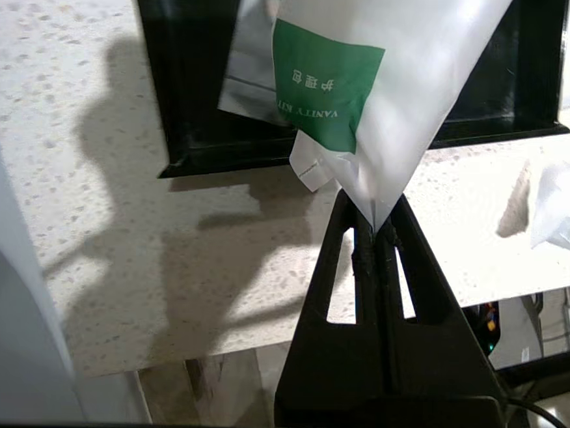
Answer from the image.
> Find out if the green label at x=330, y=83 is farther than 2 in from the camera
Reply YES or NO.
YES
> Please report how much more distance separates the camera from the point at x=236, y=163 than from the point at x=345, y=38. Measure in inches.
5.5 in
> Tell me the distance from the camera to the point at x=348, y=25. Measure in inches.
3.1 in
